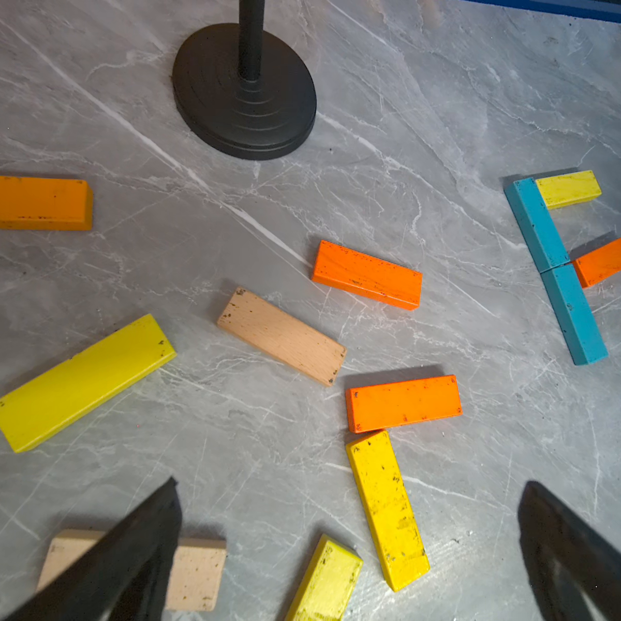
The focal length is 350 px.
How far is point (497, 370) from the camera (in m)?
0.308
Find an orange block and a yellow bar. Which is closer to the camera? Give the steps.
Orange block: pixel (348, 270), depth ≈ 27.1 cm
Yellow bar: pixel (82, 382), depth ≈ 20.1 cm
Comparison: 20.1 < 27.1
Closer to the camera: yellow bar
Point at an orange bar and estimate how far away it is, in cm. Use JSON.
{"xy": [614, 257], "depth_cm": 36.9}
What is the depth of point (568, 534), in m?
0.077
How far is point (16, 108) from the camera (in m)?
0.239
